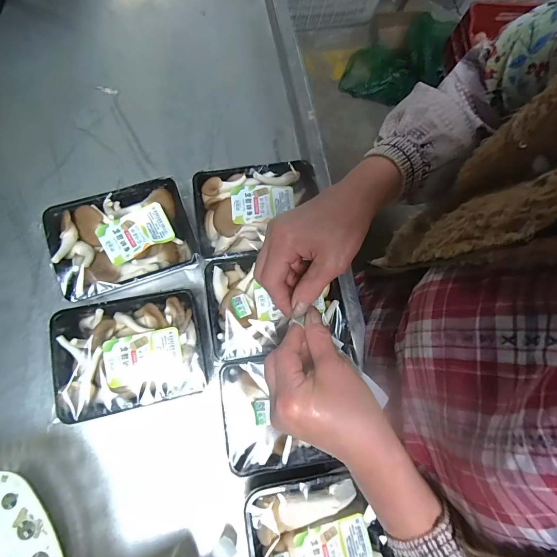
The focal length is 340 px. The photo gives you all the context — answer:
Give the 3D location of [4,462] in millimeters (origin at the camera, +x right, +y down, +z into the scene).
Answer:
(-313, 210, 388)

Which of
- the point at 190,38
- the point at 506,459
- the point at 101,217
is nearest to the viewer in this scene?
the point at 506,459

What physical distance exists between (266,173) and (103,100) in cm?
28.2

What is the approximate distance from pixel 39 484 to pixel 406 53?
1.96 meters

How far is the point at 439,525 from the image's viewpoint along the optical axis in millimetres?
240

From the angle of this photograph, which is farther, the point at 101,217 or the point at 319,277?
the point at 101,217

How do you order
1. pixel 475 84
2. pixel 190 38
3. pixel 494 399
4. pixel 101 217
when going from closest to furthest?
pixel 494 399
pixel 475 84
pixel 101 217
pixel 190 38

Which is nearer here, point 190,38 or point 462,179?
point 462,179

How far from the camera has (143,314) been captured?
40.8 centimetres

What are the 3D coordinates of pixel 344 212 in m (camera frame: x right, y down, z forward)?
(0.053, -0.053, 0.272)

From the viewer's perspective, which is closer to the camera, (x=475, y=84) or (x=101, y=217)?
(x=475, y=84)

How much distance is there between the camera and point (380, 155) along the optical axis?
287mm

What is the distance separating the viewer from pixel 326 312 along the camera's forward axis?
1.355 ft

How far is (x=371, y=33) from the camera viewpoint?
144.0 cm

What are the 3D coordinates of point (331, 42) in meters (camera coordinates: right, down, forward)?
(0.246, -1.108, 1.562)

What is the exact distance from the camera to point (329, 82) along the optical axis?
4.707 ft

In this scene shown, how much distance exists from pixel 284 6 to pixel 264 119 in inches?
7.59

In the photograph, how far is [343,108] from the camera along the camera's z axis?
144.8cm

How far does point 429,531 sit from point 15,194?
1.924 feet

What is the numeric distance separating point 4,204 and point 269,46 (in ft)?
1.52

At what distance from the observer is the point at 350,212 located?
0.27 metres

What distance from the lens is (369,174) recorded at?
280 mm

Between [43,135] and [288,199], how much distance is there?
373 mm
